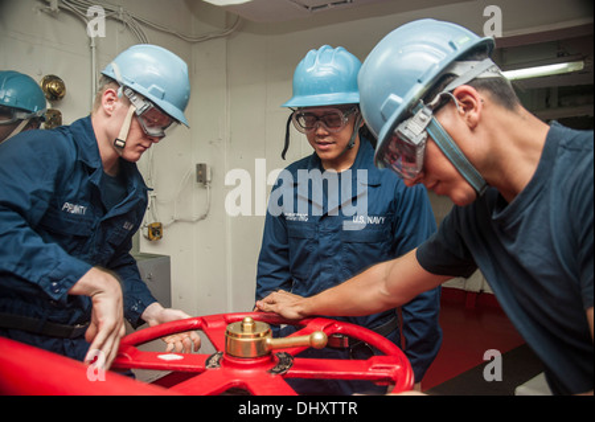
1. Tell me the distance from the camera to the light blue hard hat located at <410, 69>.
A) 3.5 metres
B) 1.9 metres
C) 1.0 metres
C
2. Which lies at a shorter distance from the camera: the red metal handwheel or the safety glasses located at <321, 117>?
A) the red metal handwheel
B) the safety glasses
A
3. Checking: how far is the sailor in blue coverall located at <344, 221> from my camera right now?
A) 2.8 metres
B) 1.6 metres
B
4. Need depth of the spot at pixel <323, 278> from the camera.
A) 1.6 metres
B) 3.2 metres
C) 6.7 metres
A
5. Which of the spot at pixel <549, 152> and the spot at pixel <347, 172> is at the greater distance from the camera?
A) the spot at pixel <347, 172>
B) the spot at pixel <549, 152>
A
